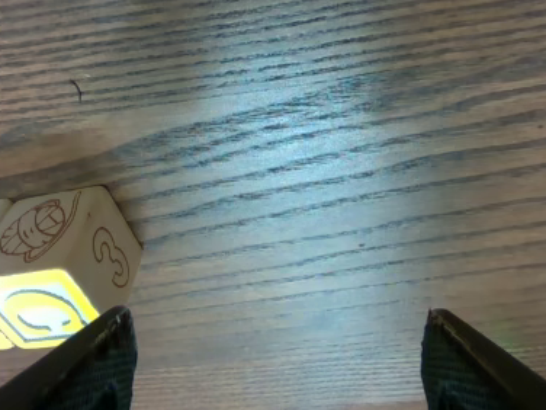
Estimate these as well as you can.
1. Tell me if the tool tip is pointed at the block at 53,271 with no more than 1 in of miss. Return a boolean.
False
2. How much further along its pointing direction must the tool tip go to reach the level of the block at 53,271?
About 17 mm
